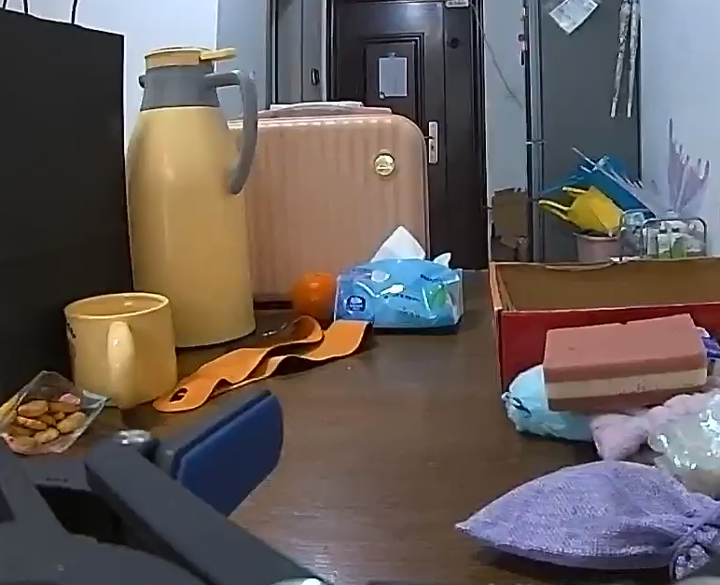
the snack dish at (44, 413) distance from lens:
47cm
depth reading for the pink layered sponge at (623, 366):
39cm
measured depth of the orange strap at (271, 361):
63cm
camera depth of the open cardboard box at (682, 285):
70cm
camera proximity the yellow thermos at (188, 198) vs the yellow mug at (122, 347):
The yellow mug
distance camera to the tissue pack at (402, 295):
74cm
